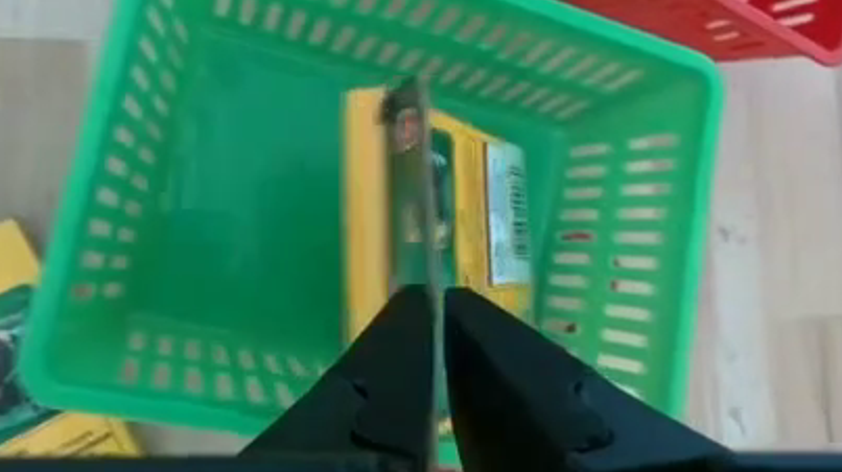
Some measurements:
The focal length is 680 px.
For alignment with the green basket located at [166, 59], the direction of travel is left.
The gripper, to aim squarely at the green basket located at [166, 59], must move in the image up.
Counting only the direction the gripper points, the green basket located at [166, 59] is ahead of the jaw tips by seven centimetres.
